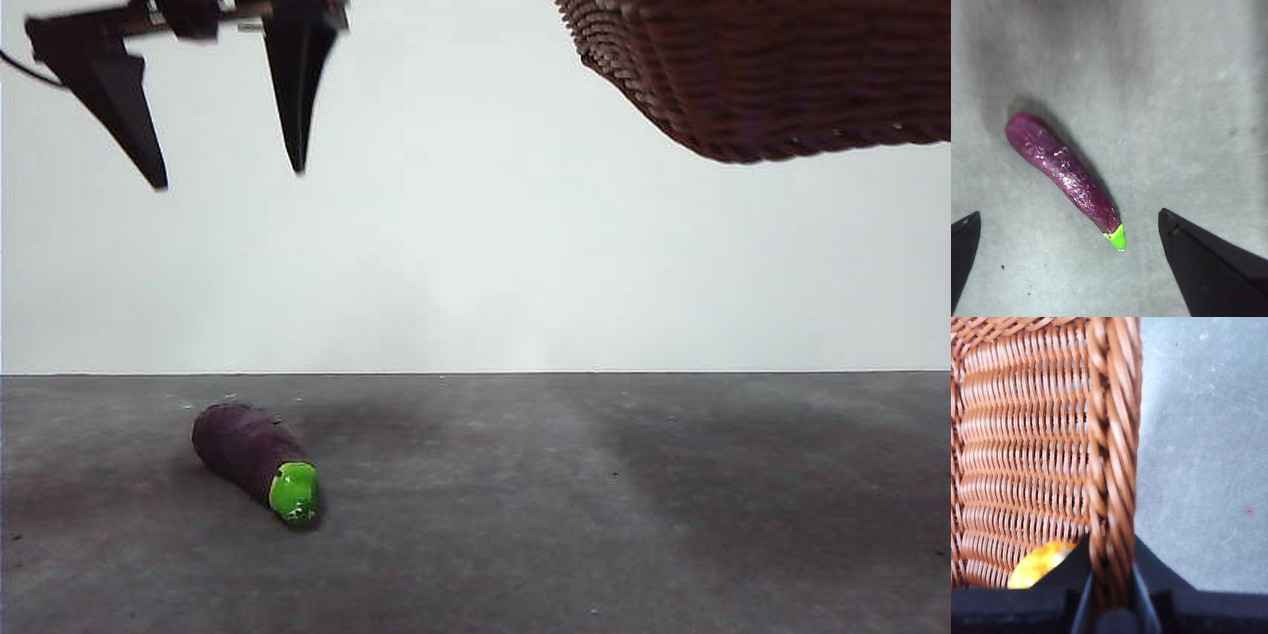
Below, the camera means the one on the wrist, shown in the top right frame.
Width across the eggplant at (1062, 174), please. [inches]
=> 1.2 in
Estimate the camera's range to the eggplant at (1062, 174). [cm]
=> 27.1 cm
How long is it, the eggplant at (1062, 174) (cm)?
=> 15.3 cm
